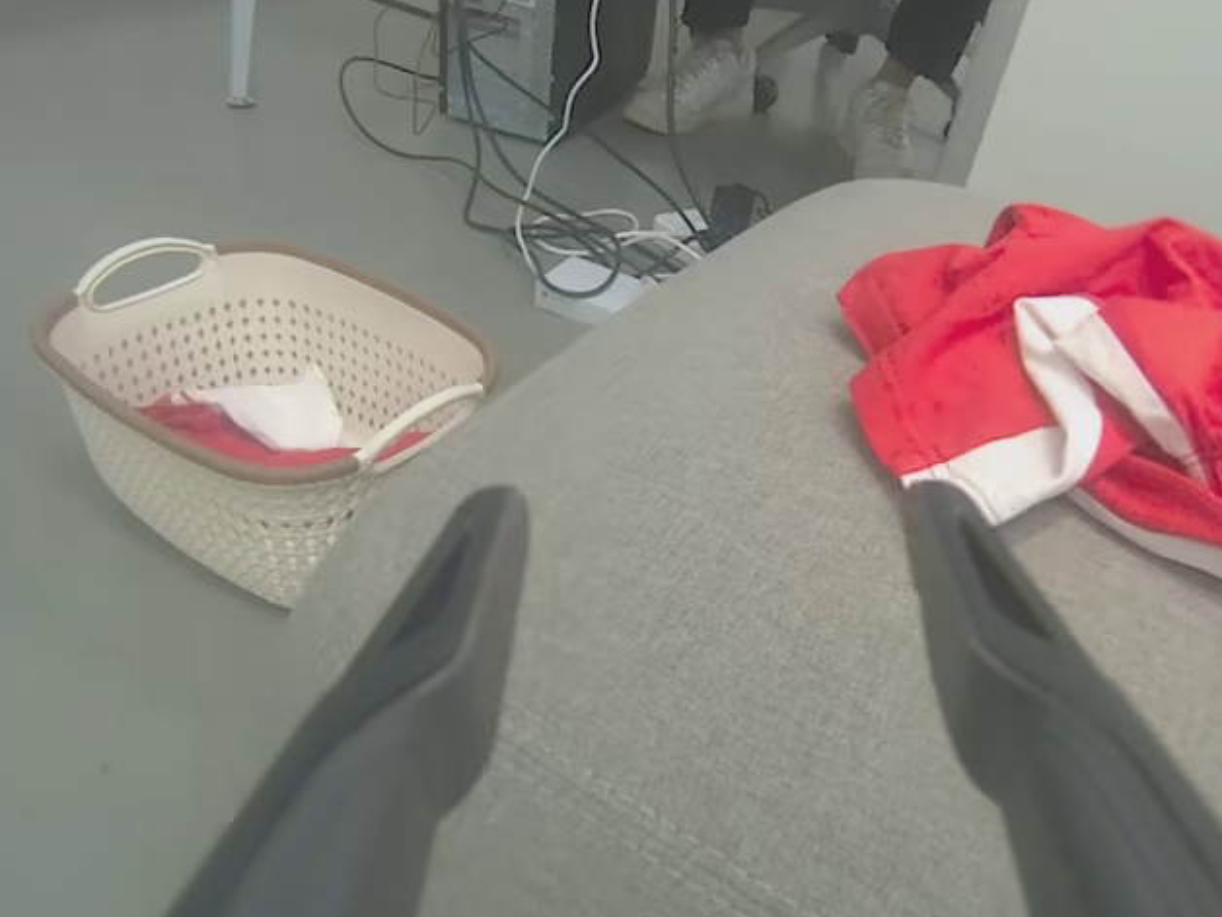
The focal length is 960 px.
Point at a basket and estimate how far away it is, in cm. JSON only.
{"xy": [269, 316], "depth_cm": 85.5}
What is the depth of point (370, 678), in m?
0.08
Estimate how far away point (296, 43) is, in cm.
170.6
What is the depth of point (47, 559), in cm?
71.1
